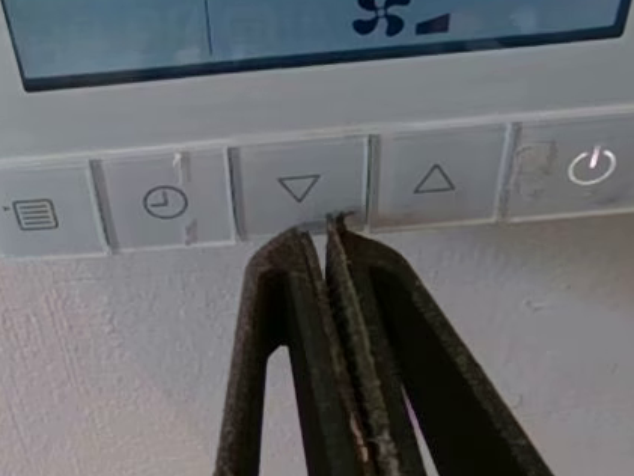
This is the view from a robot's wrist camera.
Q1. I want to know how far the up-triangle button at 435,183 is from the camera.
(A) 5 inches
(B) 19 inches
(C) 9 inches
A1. A

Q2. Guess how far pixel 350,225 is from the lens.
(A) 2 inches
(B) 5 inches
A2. B

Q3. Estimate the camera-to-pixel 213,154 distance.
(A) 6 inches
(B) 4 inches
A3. B

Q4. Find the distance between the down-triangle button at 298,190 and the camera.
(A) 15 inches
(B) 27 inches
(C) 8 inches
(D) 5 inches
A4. D

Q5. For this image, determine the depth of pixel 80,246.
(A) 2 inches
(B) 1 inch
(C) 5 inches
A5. C

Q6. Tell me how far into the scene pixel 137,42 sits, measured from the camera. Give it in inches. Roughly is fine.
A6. 4 inches

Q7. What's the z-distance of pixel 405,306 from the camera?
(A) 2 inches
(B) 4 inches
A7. B

